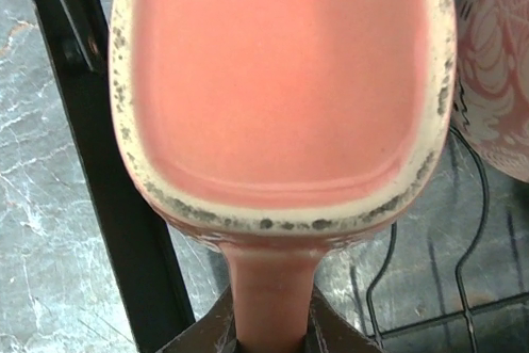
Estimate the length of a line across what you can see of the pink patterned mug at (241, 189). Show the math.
Physical size ≈ 4.3 cm
Edges: (139, 189), (420, 189)
Size in the image = 420 - 139 = 281 px
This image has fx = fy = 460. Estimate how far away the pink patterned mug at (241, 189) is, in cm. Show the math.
Depth = focal length × physical size / size in the image = 460 × 4.3 / 281 = 7.0 cm
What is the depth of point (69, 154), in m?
0.196
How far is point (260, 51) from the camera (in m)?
0.070
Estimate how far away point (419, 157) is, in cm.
7.0
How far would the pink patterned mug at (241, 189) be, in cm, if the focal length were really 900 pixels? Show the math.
Depth = focal length × physical size / size in the image = 900 × 4.3 / 281 = 13.8 cm
